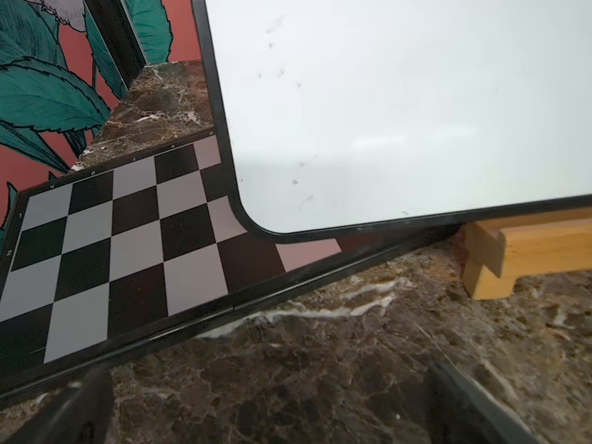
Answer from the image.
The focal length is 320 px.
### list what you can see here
A chessboard, a whiteboard with a black frame, a wooden stand, a brown marble surface and a leafy patterned wall.

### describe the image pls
A black-framed whiteboard partly covers an empty chessboard on a brown marble surface, with a wooden stand to the right and a pink and green leaf-patterned wall behind.

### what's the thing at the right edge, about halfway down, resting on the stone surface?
a light wooden stand

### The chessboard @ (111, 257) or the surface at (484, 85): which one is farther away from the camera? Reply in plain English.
It's the chessboard @ (111, 257).

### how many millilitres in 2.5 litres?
2.5 litres is 2500 millilitres.

